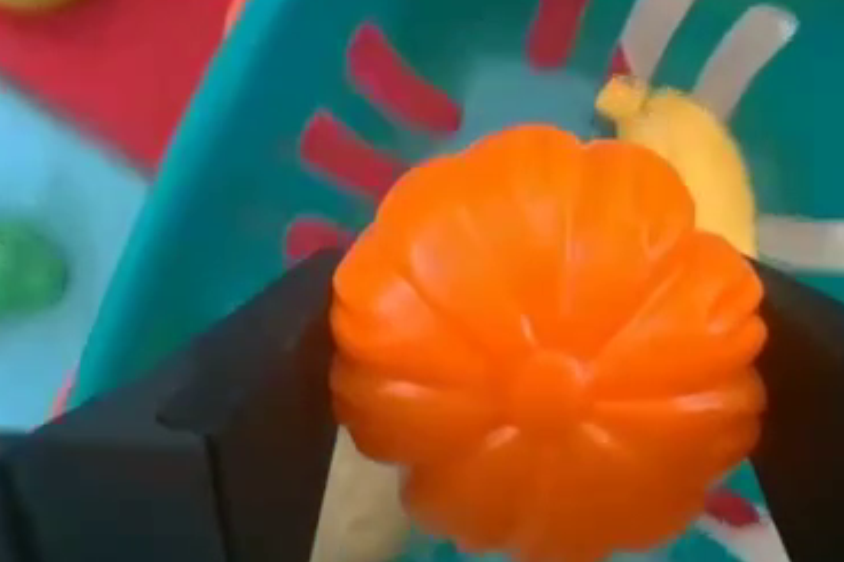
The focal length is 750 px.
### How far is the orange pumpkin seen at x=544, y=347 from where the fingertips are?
From the fingertips, the distance to the orange pumpkin seen at x=544, y=347 comes to 1.0 inches.

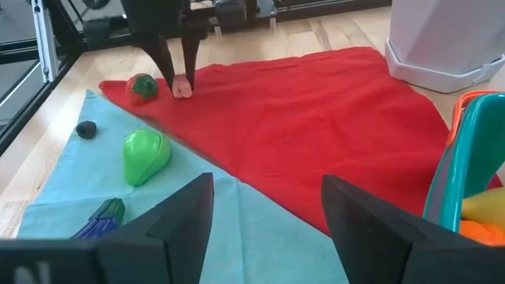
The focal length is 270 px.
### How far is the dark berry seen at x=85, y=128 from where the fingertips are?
From the fingertips, the distance to the dark berry seen at x=85, y=128 comes to 13.0 inches.

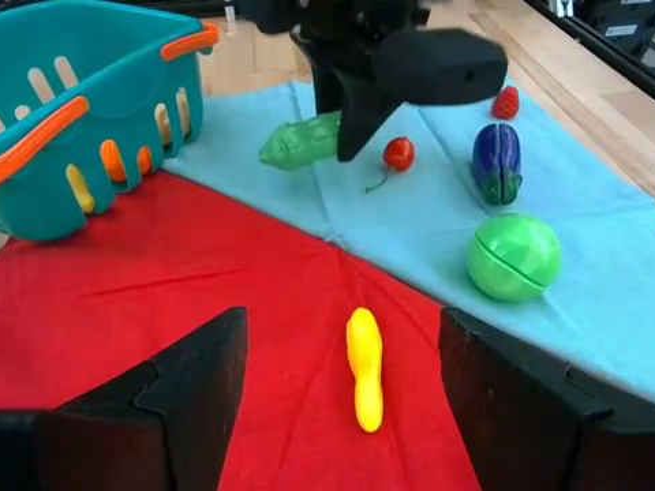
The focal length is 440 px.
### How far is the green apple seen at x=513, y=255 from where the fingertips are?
From the fingertips, the distance to the green apple seen at x=513, y=255 comes to 6.3 inches.

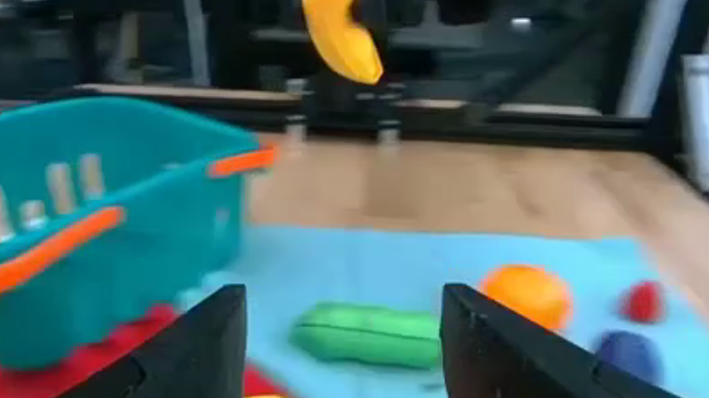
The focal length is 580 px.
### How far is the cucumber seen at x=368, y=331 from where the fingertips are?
From the fingertips, the distance to the cucumber seen at x=368, y=331 comes to 8.5 inches.

